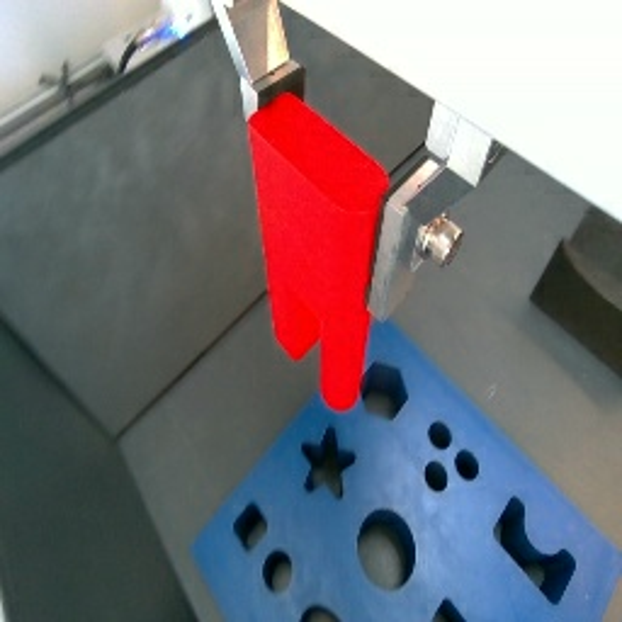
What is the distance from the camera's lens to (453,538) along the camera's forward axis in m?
0.283

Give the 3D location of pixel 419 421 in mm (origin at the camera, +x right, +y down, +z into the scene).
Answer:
(98, 69, 322)

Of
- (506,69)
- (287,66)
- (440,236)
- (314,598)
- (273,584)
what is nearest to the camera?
(506,69)

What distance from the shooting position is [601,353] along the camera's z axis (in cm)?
38.1

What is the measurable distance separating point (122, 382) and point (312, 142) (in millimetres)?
336

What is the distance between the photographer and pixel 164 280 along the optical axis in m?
0.397

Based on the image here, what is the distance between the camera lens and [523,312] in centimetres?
41.4

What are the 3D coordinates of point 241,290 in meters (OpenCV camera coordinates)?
(-0.071, -0.020, 0.435)

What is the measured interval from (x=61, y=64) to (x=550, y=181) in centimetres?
81.0

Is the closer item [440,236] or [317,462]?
[440,236]

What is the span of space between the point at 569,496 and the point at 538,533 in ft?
0.268

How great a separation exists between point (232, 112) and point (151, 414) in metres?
0.258

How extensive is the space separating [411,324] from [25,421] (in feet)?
1.195

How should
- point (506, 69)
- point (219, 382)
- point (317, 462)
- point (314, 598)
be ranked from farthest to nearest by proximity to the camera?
1. point (219, 382)
2. point (317, 462)
3. point (314, 598)
4. point (506, 69)

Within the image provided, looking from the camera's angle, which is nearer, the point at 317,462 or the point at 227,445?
the point at 317,462

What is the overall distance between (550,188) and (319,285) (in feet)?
1.572

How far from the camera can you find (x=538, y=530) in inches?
11.03

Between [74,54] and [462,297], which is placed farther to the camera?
[74,54]

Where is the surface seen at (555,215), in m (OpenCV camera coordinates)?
(0.312, -0.092, 0.467)

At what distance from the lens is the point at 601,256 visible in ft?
1.378

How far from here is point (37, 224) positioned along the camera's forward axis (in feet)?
1.130

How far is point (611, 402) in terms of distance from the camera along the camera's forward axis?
36.5 centimetres

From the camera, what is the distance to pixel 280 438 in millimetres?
327
